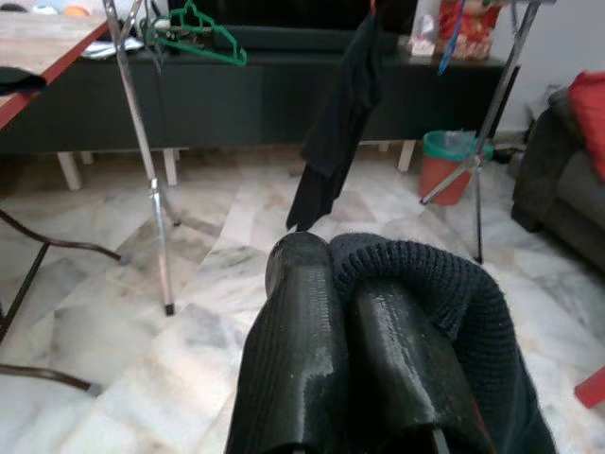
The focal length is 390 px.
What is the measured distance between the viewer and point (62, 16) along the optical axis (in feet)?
3.21

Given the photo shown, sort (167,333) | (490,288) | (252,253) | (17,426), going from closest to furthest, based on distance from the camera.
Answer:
(490,288) → (17,426) → (167,333) → (252,253)

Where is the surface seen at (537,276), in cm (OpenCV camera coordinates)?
(81.2, 17.3, 133.4)

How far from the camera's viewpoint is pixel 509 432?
8.8 centimetres

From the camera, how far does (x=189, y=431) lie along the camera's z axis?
33.22 inches

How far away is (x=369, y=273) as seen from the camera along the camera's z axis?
0.07m

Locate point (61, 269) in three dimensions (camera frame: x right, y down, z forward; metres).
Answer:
(-0.776, 0.133, 1.211)

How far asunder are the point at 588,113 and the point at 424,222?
0.64 meters

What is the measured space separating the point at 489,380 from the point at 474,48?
1.92m

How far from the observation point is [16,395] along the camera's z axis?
88.5 centimetres

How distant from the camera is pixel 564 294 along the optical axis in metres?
1.27

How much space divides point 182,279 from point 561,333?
1.16 metres

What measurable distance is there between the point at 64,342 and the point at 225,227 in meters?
0.64

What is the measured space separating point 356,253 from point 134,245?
139.4cm

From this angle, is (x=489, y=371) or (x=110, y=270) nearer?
(x=489, y=371)

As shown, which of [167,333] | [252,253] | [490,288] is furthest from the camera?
[252,253]

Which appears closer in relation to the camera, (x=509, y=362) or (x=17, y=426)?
(x=509, y=362)

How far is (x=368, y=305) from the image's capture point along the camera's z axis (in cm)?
6.8

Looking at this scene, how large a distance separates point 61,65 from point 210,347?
72.1 centimetres

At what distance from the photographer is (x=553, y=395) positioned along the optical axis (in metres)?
0.96

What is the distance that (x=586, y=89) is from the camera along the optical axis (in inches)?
46.16

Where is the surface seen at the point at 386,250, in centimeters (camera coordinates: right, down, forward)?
(1.5, 0.4, 7.2)

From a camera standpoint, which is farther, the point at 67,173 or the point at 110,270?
the point at 67,173
